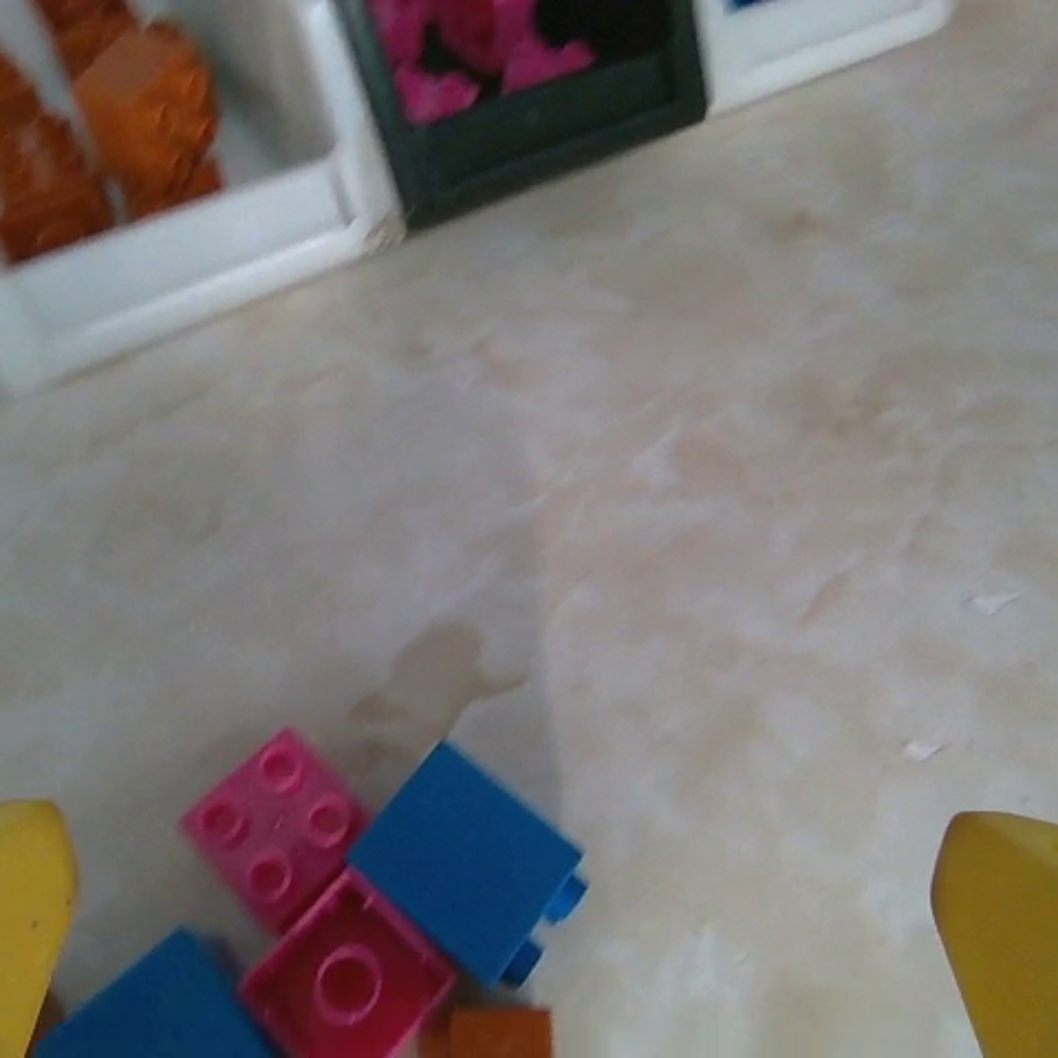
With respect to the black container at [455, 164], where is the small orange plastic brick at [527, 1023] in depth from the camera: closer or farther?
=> closer
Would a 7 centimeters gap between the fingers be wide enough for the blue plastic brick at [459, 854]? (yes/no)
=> yes
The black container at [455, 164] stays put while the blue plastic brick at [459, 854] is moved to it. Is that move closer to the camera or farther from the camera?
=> farther
